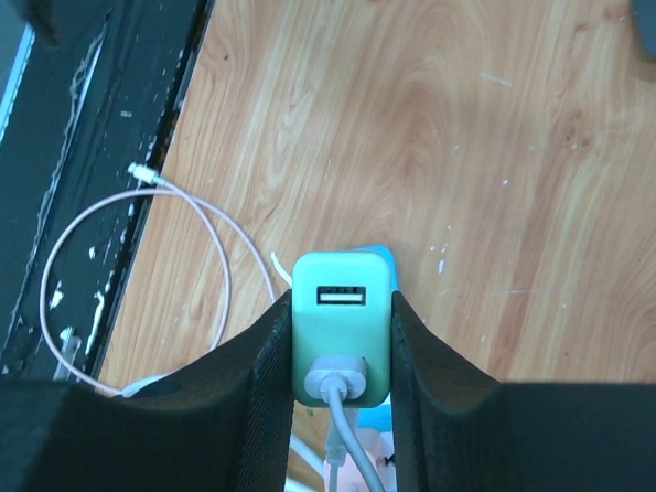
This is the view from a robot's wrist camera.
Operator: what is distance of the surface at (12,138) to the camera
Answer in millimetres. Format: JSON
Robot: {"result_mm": 374}
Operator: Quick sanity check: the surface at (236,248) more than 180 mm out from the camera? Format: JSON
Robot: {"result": true}
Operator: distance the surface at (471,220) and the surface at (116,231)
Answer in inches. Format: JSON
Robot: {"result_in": 10.0}
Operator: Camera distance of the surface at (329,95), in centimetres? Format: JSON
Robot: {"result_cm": 33.3}
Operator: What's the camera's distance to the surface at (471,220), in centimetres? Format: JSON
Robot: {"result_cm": 31.1}
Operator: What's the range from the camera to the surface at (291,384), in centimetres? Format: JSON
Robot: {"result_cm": 11.9}
